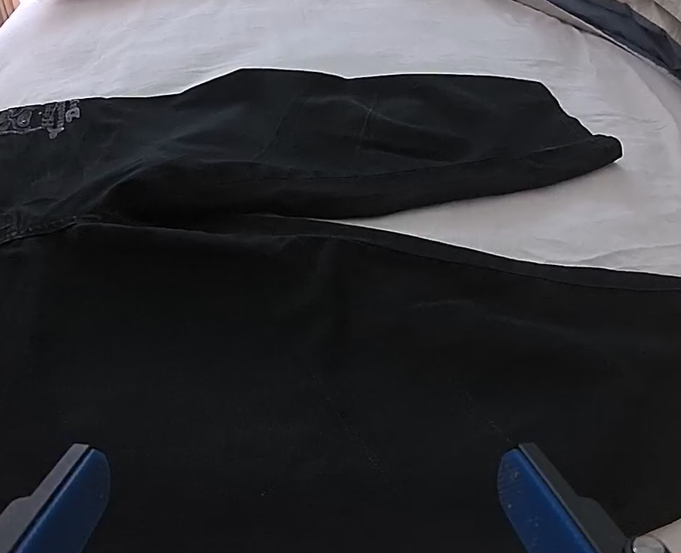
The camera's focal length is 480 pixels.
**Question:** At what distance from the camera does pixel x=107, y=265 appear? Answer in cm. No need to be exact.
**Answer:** 26 cm.

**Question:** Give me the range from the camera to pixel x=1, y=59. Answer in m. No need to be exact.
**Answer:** 0.51 m.

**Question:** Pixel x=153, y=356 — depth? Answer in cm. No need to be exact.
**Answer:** 24 cm.

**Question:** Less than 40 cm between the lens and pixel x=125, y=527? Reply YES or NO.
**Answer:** YES.

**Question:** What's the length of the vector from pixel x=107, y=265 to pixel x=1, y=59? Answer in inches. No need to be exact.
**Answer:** 21 in.

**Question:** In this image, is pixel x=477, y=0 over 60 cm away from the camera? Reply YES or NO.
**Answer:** YES.

